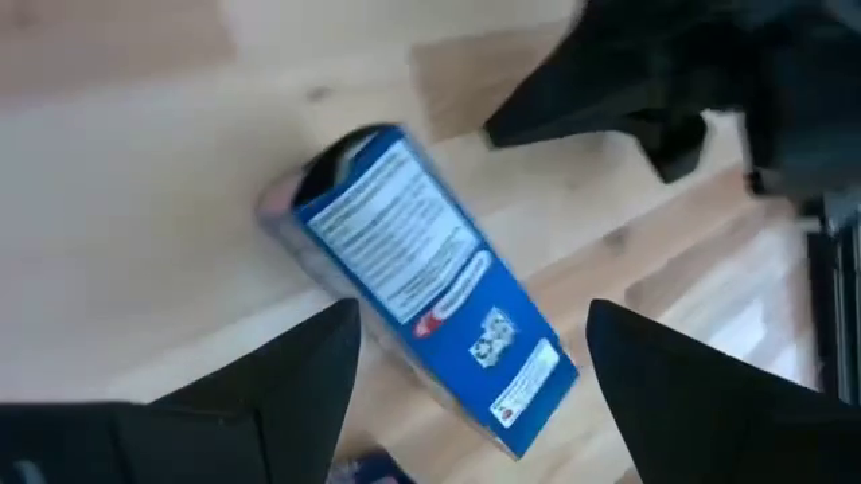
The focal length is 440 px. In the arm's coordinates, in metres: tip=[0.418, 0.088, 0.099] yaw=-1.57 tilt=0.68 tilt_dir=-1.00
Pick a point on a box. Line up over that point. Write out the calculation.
Box: pixel (371, 223)
Spot straight below the gripper: (406, 299)
Offset right in the picture ≈ -0.012 m
Offset up in the picture ≈ 0.023 m
Picture right, in the arm's axes = (cos(yaw), sin(yaw)) = (cos(-1.57), sin(-1.57)) = (0.001, -1.000)
Picture up, in the arm's axes = (-sin(yaw), cos(yaw)) = (1.000, 0.001)
Move = offset right × picture right + offset up × picture up = -0.012 × (0.001, -1.000) + 0.023 × (1.000, 0.001) = (0.023, 0.012) m
Target = tip + move = (0.418, 0.088) + (0.023, 0.012) = (0.441, 0.100) m
Distance to move = √(0.023² + 0.012²) = 0.026 m
Lined up before the move (within 0.02 m)? 0.026 ≥ 0.02, so no
